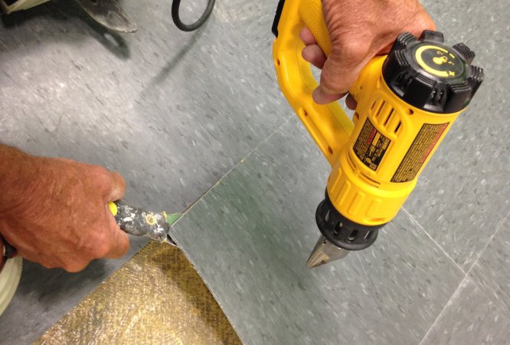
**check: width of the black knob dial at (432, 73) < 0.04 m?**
No

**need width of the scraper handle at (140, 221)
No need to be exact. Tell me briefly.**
Edge to edge, the scraper handle at (140, 221) spans 0.03 m.

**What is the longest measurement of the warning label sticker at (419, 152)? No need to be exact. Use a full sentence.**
The longest side of the warning label sticker at (419, 152) is approximately 0.07 m.

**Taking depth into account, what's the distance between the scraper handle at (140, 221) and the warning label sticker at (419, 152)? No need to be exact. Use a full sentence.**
The distance of the scraper handle at (140, 221) from the warning label sticker at (419, 152) is about 0.33 m.

